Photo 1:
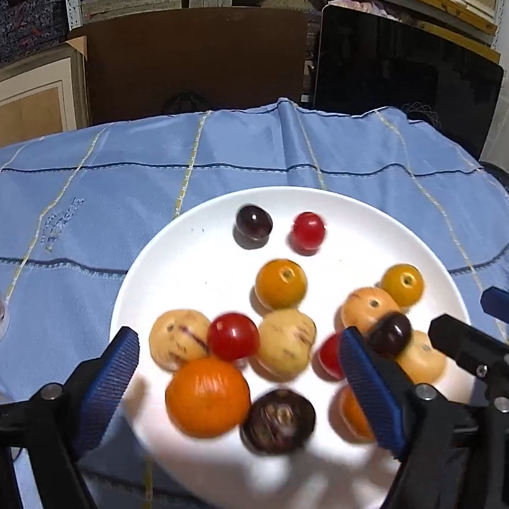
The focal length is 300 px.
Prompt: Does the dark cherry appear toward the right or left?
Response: Right

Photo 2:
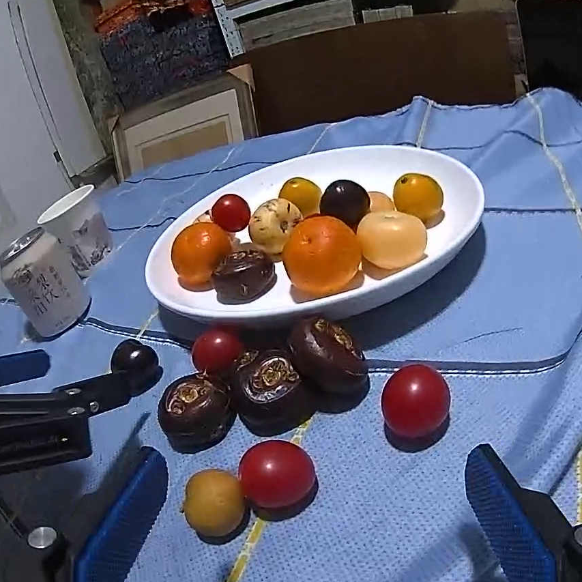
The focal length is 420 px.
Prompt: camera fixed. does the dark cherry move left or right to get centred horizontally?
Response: Right

